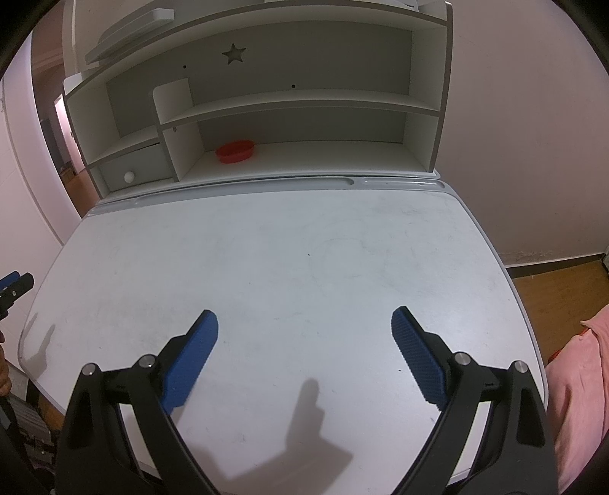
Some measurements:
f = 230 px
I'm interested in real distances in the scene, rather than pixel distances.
distance from point (321, 120) to point (176, 112) is roughly 30.4 cm
The camera's distance to point (375, 151) comes out to 43.3 cm.
The estimated distance from point (255, 341) to point (475, 350) is 20.2 cm.
Along the camera's viewing axis, point (321, 120) is 44.7 cm out.
The direct distance between point (395, 406) and point (375, 151) works out to 44.1 cm.
Between point (176, 112) and point (255, 341), the greater distance from the camera belongs to point (176, 112).
From the viewpoint of this photo, point (475, 350) is 15.9 cm away.
